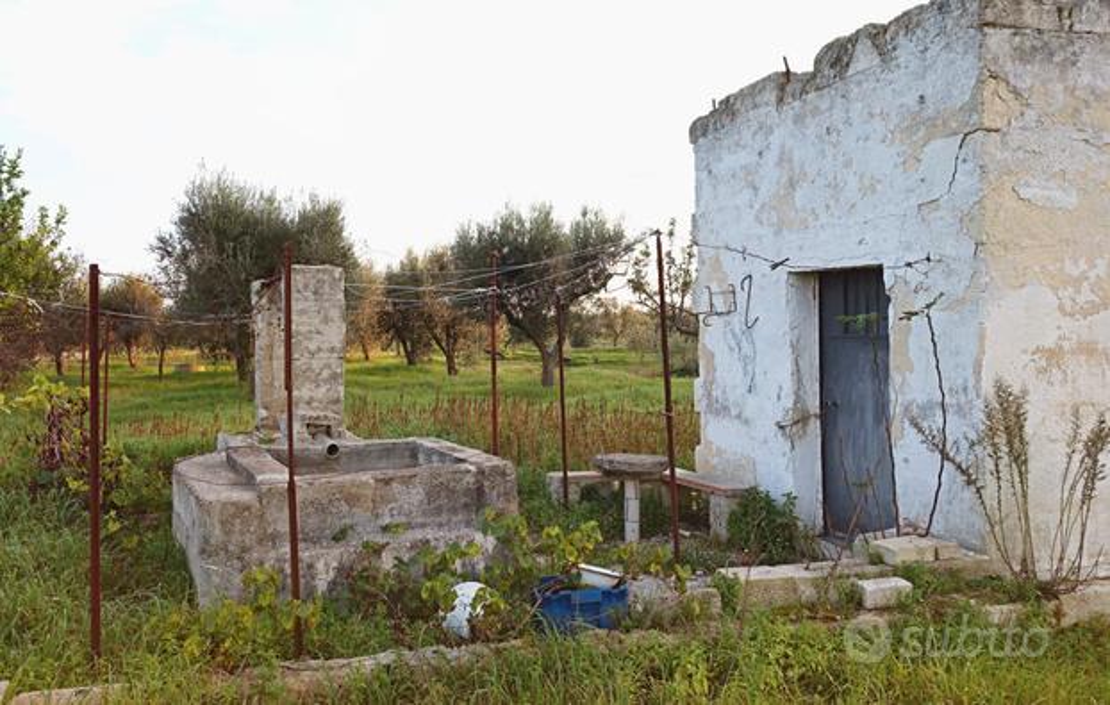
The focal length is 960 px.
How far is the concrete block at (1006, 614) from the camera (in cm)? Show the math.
Endpoints: (982, 612), (1025, 610)
Physical size ≈ 21.3 cm
Size in the image = sqrt((1025 - 982)^2 + (612 - 610)^2) = 43 px
Depth = focal length * physical size / size in the image = 960 * 21.3 / 43 = 475.5 cm
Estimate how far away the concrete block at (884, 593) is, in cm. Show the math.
Endpoints: (858, 596), (913, 589)
Physical size ≈ 28.4 cm
Size in the image = sqrt((913 - 858)^2 + (596 - 589)^2) = 55 px
Depth = focal length * physical size / size in the image = 960 * 28.4 / 55 = 495.7 cm
